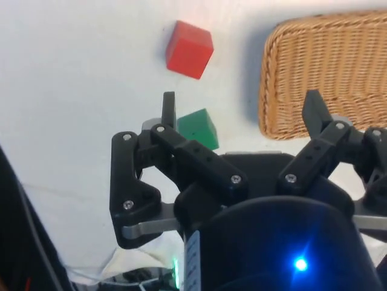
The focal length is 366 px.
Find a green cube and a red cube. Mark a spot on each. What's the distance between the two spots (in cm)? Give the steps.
Green cube: pixel (198, 129), depth: about 57.0 cm
Red cube: pixel (188, 50), depth: about 47.1 cm
Gap across the image: about 9.6 cm
Depth gap = 57.0 - 47.1 = 9.9 cm
Distance = sqrt(gap across the image^2 + depth gap^2) = sqrt(9.6^2 + 9.9^2) = 13.8 cm
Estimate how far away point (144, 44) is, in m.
0.517
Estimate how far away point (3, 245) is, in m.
0.828
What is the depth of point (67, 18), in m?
0.486
